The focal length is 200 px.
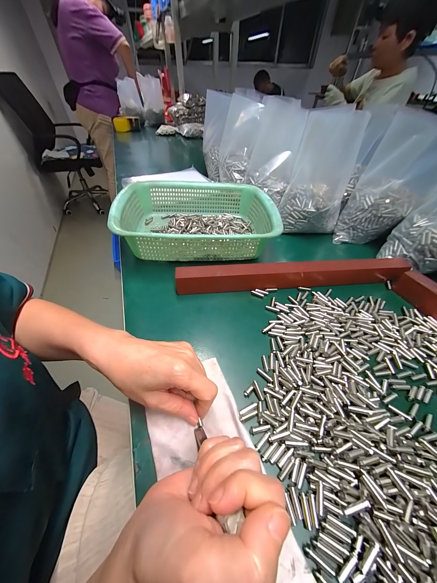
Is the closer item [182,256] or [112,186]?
[182,256]

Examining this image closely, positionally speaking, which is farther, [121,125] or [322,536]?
[121,125]

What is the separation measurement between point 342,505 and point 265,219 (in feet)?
1.336

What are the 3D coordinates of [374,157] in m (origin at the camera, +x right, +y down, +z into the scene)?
(0.317, -0.273, 0.415)

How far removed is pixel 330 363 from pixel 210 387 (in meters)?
0.158

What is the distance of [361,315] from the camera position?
30.6cm

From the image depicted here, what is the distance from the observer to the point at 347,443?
0.193 m

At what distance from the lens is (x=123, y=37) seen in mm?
1146

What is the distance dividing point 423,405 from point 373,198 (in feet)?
1.190

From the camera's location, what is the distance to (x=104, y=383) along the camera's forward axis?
0.430 metres

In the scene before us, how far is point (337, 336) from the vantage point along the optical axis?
283 mm

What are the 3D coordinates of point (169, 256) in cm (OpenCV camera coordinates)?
(-8.7, -6.2, 36.4)

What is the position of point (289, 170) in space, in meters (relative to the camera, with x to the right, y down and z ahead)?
(0.169, -0.289, 0.486)

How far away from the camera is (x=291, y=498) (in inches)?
6.67

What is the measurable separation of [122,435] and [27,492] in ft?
0.671

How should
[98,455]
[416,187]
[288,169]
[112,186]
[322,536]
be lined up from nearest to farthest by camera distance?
[322,536], [98,455], [416,187], [288,169], [112,186]

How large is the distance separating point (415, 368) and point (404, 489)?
14.4 cm

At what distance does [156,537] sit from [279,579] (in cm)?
11.0

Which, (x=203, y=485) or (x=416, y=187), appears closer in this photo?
(x=203, y=485)

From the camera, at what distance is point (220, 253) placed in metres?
0.368

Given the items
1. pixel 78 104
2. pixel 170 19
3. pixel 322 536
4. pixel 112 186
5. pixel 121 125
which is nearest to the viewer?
pixel 322 536

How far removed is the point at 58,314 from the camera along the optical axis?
25.8 cm

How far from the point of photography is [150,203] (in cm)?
46.7
